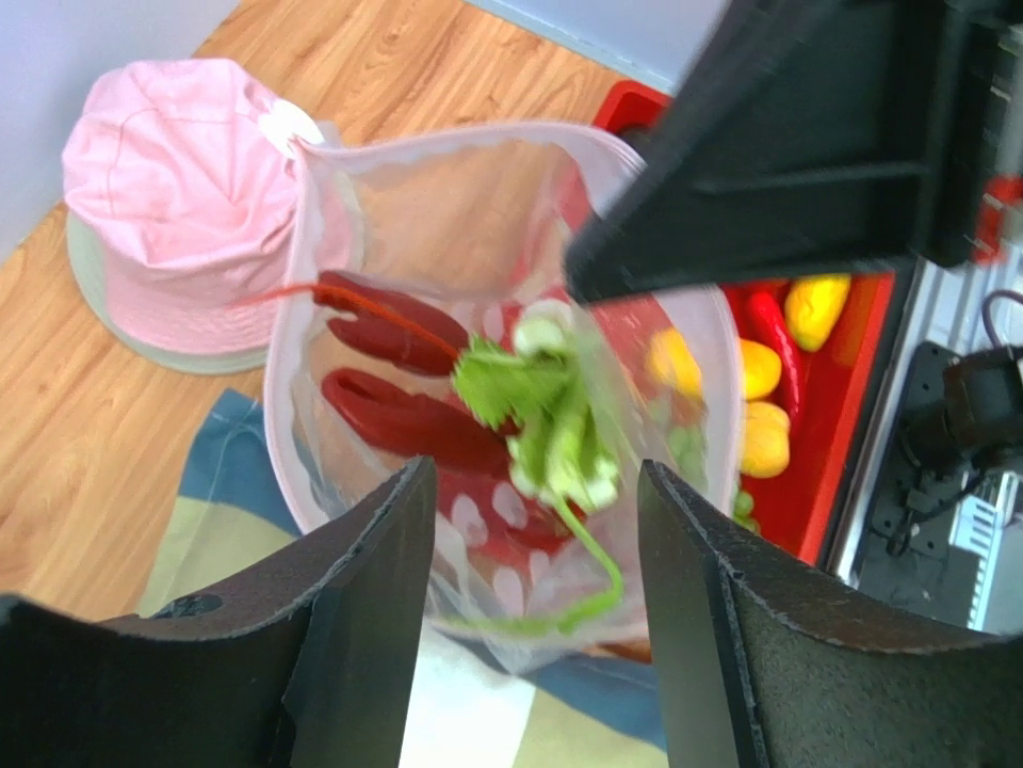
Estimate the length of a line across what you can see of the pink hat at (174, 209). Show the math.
Actual span ≈ 22.1 cm
Edge pixels: (141, 342), (213, 59)
Span in pixels = √((213 - 141)² + (342 - 59)²) = 292 px
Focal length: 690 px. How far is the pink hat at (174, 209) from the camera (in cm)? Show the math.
Distance = focal length × actual span / span in pixels = 690 × 22.1 / 292 = 52.2 cm
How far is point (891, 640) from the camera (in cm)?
5.8
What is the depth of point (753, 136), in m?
0.150
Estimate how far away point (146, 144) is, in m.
0.483
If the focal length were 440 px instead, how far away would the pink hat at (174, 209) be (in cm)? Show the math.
Distance = focal length × actual span / span in pixels = 440 × 22.1 / 292 = 33.3 cm
